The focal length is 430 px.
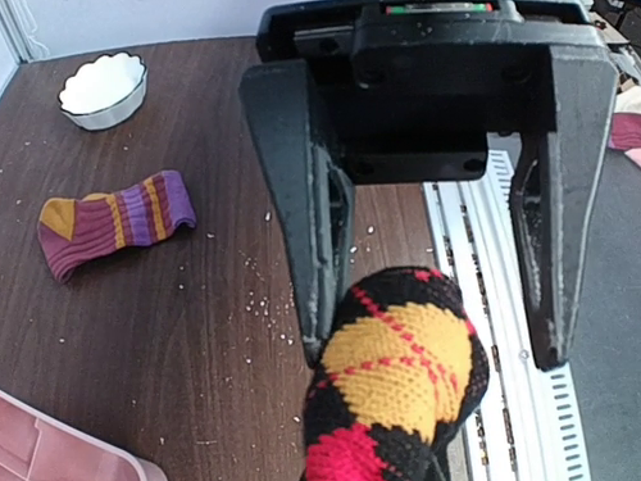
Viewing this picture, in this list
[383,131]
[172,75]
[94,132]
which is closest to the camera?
[383,131]

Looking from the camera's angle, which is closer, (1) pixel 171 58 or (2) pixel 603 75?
(2) pixel 603 75

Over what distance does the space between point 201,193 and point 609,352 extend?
51.1 cm

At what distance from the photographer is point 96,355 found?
1.321 ft

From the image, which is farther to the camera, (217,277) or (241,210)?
(241,210)

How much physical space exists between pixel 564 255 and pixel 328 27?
0.09m

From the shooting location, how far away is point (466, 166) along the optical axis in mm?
146

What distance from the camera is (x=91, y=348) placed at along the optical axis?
0.41 m

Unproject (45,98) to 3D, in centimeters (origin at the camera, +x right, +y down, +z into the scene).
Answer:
(-46.9, -23.5, 60.6)

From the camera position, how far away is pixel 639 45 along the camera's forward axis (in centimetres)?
212.1

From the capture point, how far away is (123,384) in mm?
389

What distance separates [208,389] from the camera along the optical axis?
390 mm

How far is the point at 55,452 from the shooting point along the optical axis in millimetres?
317

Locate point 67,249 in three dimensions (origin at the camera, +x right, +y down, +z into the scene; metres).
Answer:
(-0.288, 0.010, 0.435)

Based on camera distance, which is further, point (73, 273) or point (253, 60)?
point (253, 60)

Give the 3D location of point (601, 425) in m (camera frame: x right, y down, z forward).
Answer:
(0.291, 0.198, 0.358)

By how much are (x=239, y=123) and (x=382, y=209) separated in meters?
0.23

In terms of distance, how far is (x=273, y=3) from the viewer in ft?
2.23

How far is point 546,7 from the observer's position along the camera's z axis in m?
0.10

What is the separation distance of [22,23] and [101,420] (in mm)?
761

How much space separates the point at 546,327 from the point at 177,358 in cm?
38.2

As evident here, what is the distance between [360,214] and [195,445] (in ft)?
0.99

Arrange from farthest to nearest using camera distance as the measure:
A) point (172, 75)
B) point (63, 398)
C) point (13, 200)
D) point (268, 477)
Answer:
point (172, 75) → point (13, 200) → point (63, 398) → point (268, 477)
